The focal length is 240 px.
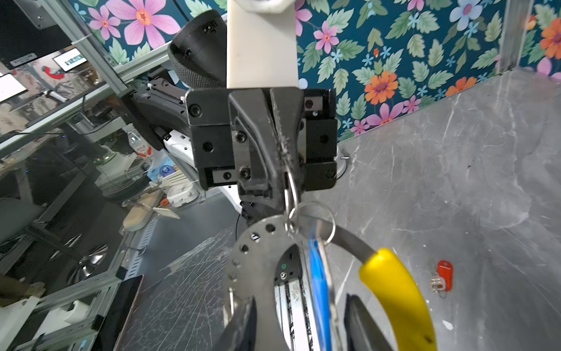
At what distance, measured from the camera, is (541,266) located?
31.4 centimetres

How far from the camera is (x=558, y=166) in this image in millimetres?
393

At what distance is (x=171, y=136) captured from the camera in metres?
0.39

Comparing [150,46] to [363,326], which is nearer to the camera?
[363,326]

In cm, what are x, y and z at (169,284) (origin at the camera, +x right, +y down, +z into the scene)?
(-26.2, 24.4, 59.0)

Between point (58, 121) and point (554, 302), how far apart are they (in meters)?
1.09

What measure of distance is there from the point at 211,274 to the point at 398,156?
1.720ft

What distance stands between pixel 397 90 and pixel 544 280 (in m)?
0.56

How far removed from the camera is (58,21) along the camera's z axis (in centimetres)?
52.8

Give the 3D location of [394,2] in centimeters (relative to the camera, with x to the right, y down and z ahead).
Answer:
(29.0, -40.9, 56.7)

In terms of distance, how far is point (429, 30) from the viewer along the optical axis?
1.994 feet

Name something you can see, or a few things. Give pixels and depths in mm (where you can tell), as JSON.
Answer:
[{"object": "flat silver-grey metal keyring", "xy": [260, 246]}, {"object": "blue plastic key tag", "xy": [320, 297]}, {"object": "red plastic key tag", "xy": [444, 271], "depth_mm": 362}]

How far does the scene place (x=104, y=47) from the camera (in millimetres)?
580

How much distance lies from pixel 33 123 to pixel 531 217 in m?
1.12

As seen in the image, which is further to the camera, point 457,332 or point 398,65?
point 398,65

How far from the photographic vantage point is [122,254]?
74.8cm

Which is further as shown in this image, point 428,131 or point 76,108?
point 76,108

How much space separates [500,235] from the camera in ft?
1.19
